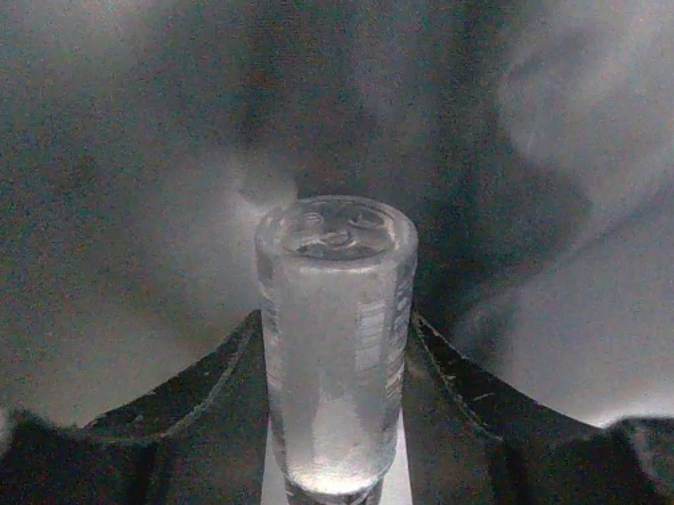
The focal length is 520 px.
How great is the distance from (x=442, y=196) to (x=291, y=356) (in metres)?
0.049

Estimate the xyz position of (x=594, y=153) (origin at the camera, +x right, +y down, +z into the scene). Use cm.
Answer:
(5.2, -2.0, 10.5)

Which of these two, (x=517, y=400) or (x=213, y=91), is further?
(x=213, y=91)

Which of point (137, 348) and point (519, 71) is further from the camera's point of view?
point (137, 348)

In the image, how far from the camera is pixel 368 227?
0.111 metres

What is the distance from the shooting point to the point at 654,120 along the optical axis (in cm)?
10.0

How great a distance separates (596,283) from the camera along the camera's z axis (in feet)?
0.395

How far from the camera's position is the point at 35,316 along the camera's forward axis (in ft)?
0.438

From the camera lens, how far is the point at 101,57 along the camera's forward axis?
100 mm

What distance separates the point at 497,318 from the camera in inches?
5.04

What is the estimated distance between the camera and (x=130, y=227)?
0.119 meters

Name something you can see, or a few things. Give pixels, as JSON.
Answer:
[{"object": "clear vial", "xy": [334, 285]}]

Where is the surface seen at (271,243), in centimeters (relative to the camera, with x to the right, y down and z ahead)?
(-1.4, -0.2, 10.8)

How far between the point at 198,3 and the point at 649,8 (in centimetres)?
8.1

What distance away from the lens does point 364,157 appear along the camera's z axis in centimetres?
11.2

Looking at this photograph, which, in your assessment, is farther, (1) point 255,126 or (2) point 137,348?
(2) point 137,348

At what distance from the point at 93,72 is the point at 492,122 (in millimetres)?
79

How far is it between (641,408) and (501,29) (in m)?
0.109
